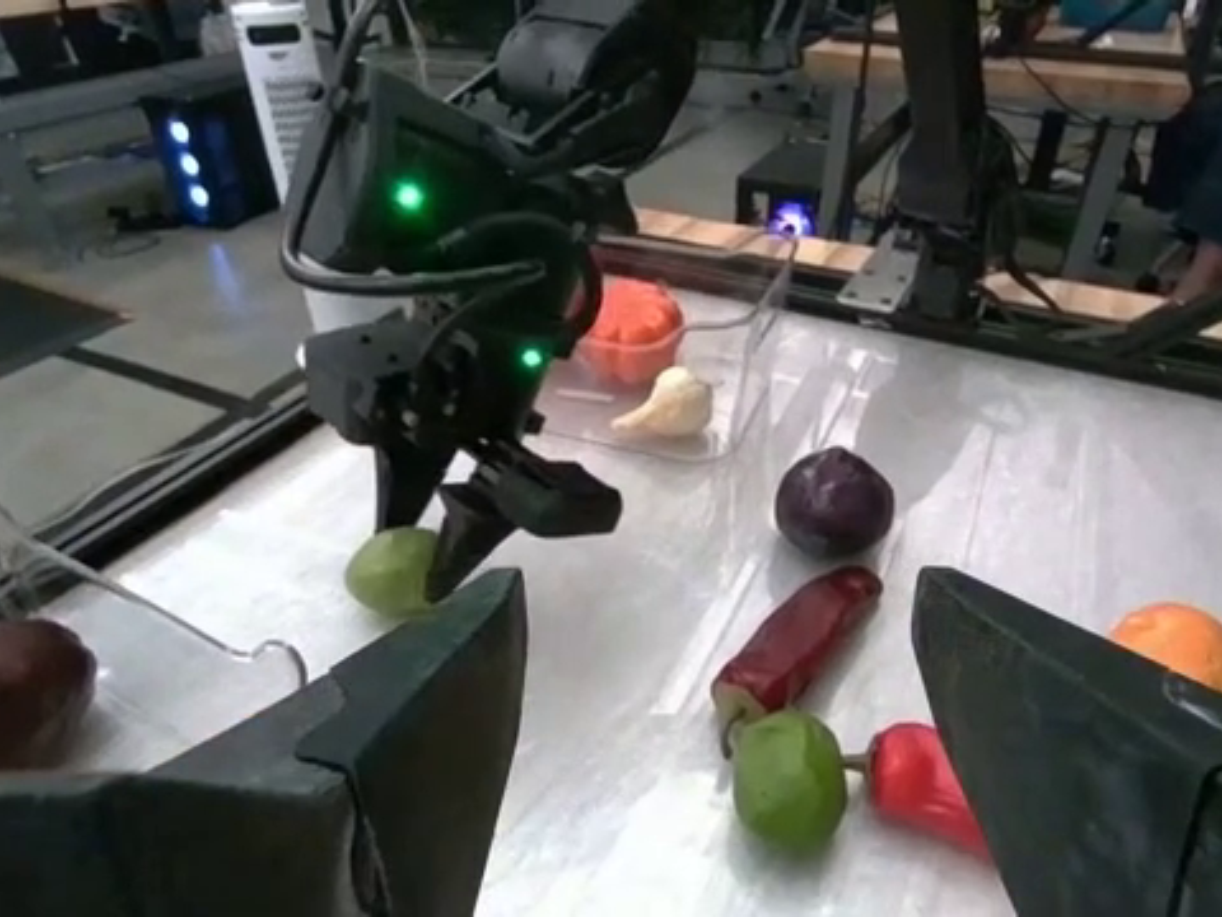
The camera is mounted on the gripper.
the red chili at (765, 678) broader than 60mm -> Nope
